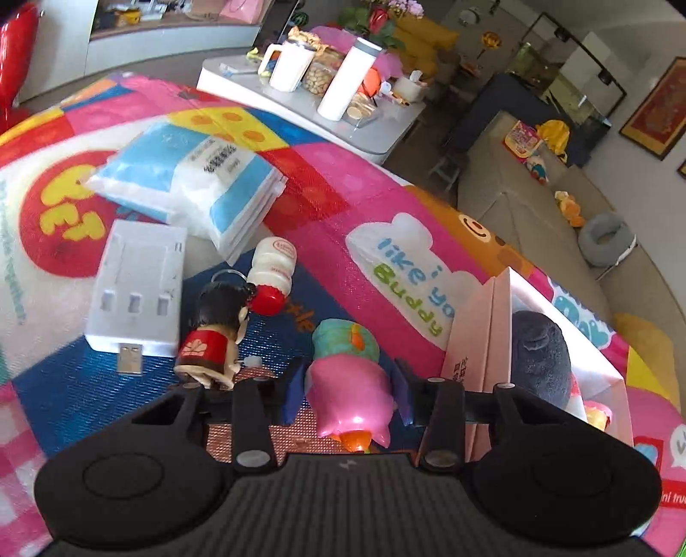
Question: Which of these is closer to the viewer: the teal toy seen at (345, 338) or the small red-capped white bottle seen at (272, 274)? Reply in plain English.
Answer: It looks like the teal toy is nearer.

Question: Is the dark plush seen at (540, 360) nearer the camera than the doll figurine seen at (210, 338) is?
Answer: No

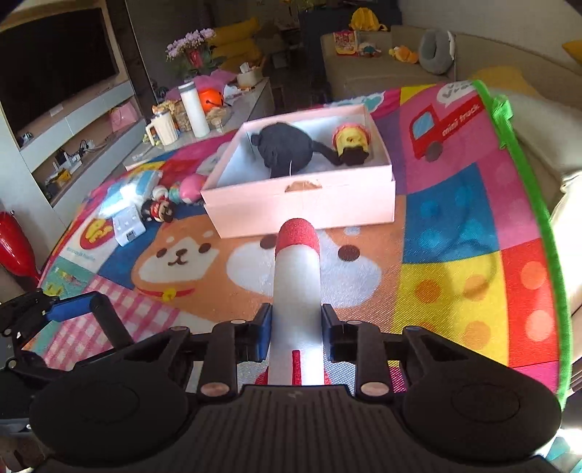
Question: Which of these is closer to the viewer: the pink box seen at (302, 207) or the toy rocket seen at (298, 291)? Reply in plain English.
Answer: It looks like the toy rocket is nearer.

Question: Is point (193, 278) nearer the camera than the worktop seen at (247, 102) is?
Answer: Yes

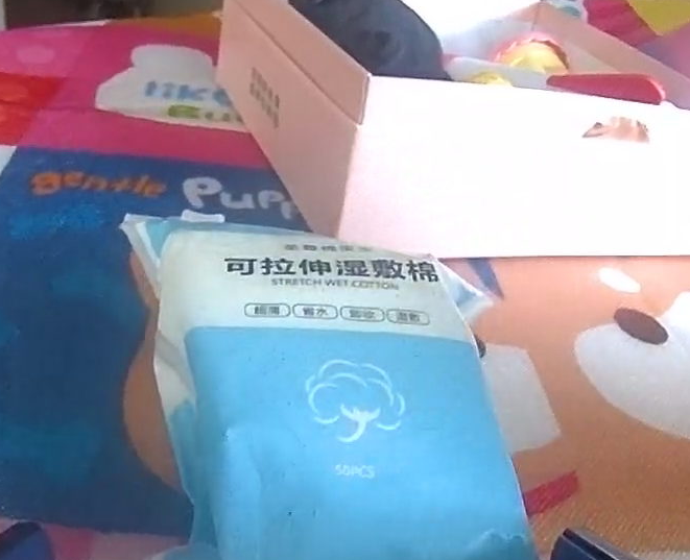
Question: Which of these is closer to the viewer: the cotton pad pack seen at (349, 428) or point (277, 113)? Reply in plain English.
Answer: It looks like the cotton pad pack seen at (349, 428) is nearer.

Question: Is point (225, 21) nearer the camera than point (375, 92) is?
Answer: No

